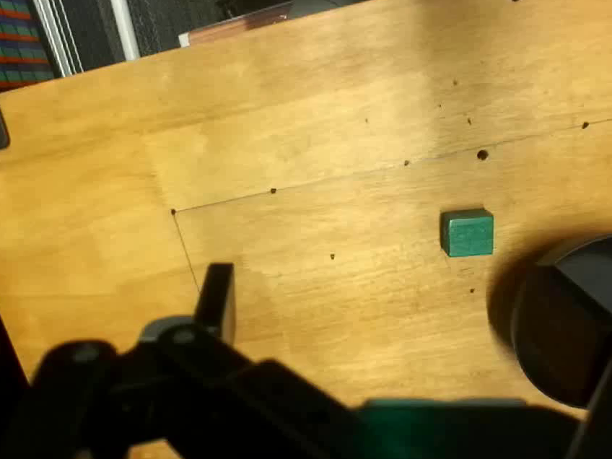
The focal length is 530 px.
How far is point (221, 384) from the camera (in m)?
0.091
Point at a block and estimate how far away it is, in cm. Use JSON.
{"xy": [468, 226], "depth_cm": 48.0}
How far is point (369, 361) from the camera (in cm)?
54.3
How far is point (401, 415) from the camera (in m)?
0.090
